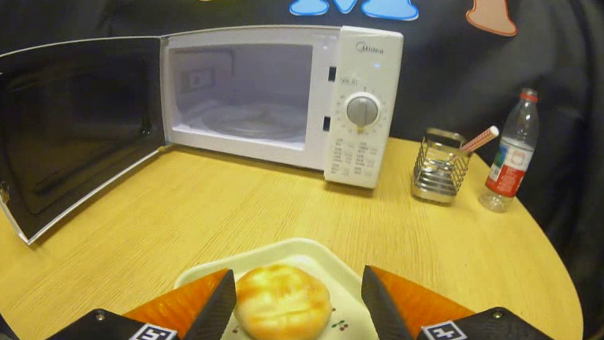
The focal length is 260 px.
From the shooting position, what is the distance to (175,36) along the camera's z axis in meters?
0.336

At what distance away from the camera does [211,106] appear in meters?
0.431

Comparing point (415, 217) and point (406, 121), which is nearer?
point (415, 217)

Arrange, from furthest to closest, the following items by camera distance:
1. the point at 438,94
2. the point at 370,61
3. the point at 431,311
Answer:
the point at 438,94, the point at 370,61, the point at 431,311

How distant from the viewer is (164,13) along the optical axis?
2.141ft

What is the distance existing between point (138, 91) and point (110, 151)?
0.125m

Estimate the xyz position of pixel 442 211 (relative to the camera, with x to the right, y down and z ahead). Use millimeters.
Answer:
(200, 68, 325)

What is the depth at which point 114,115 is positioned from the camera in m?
0.328

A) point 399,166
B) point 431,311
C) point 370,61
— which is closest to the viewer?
point 431,311

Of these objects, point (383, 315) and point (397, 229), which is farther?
point (397, 229)

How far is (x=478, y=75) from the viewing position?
0.479 m

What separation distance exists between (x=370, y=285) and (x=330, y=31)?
11.75 inches

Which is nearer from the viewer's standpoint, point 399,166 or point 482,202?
point 482,202

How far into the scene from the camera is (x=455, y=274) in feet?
0.727

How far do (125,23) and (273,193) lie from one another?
104.7 centimetres

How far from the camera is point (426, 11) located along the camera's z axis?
0.456 metres

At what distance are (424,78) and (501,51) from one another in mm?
241

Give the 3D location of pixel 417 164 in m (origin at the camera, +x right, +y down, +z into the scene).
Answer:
(0.177, -0.010, 0.368)

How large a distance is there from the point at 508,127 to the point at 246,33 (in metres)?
0.405

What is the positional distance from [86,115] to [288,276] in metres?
0.373

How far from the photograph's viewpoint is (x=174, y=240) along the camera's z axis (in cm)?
26.0

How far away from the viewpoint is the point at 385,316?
0.311 feet

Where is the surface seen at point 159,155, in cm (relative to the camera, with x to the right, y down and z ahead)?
(-28.0, -3.3, 45.4)
